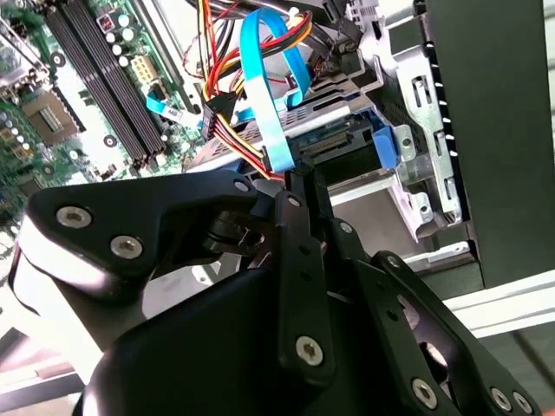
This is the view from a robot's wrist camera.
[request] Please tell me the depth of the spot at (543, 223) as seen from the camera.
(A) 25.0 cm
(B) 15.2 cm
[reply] B
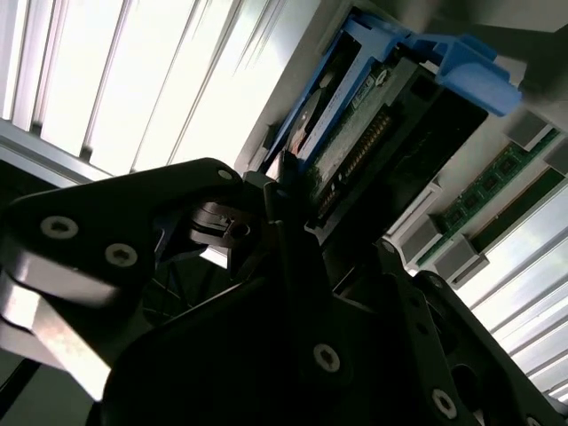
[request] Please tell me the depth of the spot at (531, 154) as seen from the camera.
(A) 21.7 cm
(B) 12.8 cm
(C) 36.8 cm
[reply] A
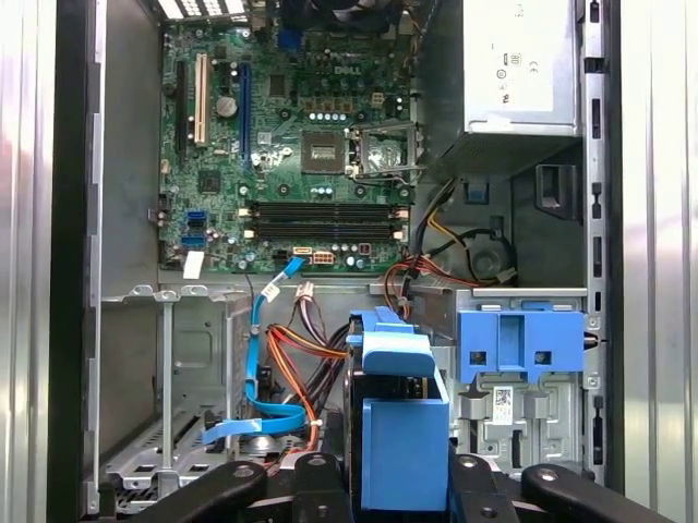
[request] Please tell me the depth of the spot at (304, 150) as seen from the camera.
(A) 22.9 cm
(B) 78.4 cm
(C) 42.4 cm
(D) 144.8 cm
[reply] C
